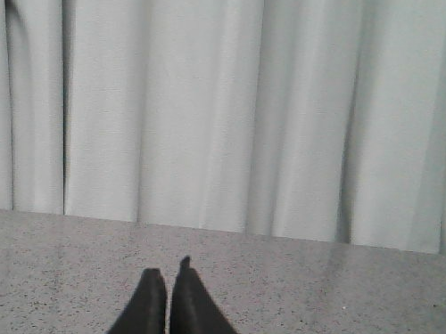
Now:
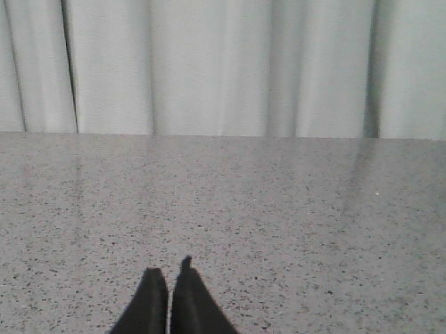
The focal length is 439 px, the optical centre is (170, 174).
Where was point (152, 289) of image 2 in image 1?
on the gripper
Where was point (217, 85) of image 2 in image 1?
[201, 182]
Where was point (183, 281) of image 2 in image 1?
on the gripper
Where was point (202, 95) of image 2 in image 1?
[187, 190]
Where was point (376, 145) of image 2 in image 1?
[347, 251]
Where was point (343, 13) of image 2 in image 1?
[319, 129]
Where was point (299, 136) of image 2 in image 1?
[275, 236]
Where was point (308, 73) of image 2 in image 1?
[285, 178]
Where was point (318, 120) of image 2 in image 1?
[294, 222]
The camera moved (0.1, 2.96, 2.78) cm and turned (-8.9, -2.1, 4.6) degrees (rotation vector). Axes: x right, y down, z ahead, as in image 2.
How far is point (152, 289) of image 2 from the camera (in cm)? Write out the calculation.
In image 1: it moves with the camera, so can't triangulate
Estimated depth ≈ 9.8 cm
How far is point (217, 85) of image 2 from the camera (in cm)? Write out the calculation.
In image 1: (201, 182)
Lens distortion: small
Without the rotation = (201, 182) rotated by (8.9, 2.1, -4.6) degrees = (215, 110)
Parallax in y = 110 − 85 = 25 px
Pixels from centre = 110 − 174 = -64 px
Depth = (focal length × move down − pixels from centre × move ahead) ÷ parallax = (439 × 2.96 − (-64) × 2.78) ÷ 25 = (1299.44 − (-177.92)) ÷ 25 = 1477.36 ÷ 25 = 59.1 cm
